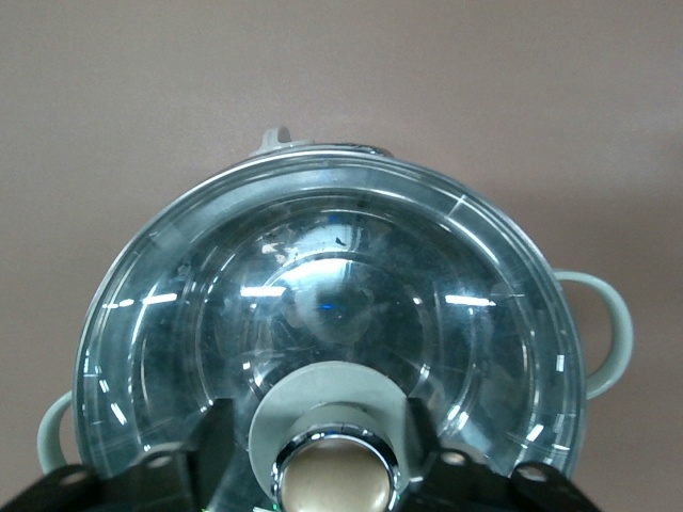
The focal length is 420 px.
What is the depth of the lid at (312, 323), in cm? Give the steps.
True span ≈ 22.0 cm
Edge pixels: (79, 352), (560, 293)
Span in the image = √((560 - 79)² + (352 - 293)²) = 485 px
Depth = focal length × true span / span in the image = 420 × 22.0 / 485 = 19.1 cm
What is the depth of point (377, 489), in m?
0.14
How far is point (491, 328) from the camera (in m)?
0.20
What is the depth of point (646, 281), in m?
0.34
